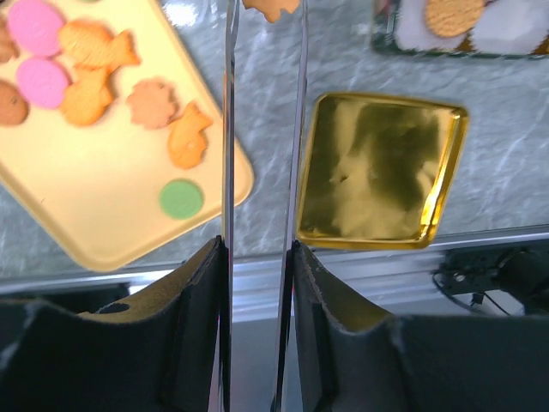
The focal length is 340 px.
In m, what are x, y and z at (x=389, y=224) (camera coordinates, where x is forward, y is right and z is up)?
(0.415, 0.144, -0.020)

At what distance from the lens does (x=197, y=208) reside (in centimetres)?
36.6

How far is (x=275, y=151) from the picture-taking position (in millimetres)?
363

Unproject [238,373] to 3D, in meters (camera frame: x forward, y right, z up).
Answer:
(0.477, -0.050, -0.237)

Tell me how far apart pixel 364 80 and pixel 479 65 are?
0.127 m

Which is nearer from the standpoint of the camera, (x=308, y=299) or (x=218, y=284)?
(x=308, y=299)

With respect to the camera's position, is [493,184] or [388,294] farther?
[388,294]

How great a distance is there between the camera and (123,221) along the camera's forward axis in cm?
36.8

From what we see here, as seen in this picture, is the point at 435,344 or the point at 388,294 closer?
the point at 435,344

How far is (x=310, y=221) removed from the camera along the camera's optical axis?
39.8 cm

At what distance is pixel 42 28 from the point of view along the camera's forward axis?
28.0cm

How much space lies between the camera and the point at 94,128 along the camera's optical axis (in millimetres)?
326

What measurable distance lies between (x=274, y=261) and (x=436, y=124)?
244mm

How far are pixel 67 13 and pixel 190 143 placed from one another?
14.9cm

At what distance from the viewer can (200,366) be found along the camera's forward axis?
3.78 inches

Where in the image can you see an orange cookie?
(271, 8)

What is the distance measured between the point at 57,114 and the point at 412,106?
359 mm

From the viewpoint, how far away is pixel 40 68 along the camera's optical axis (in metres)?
0.294
